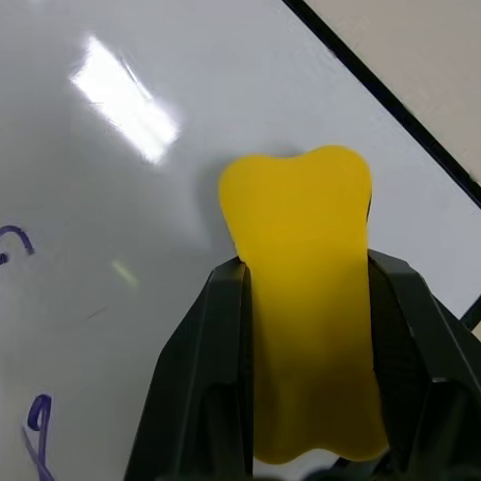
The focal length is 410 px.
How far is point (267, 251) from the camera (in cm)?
9.1
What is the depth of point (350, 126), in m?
0.12
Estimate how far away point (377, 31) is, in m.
0.13
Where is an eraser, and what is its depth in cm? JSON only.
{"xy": [306, 294], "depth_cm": 8.8}
